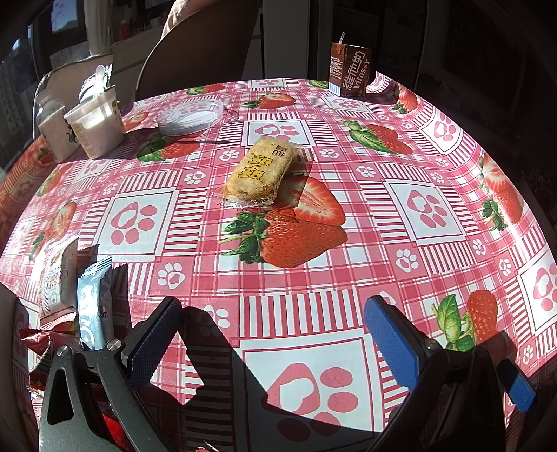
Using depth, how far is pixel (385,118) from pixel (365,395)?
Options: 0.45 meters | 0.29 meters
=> 0.29 meters
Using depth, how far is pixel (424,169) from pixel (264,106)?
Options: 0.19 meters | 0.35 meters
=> 0.19 meters
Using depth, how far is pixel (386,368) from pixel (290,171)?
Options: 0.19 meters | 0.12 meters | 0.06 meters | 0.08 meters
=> 0.12 meters
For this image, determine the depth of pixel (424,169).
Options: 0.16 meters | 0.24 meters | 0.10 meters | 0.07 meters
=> 0.16 meters
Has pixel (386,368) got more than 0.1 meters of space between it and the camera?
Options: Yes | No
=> No
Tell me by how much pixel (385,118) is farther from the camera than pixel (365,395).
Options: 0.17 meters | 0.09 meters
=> 0.17 meters
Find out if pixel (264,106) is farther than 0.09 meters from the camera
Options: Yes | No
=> Yes
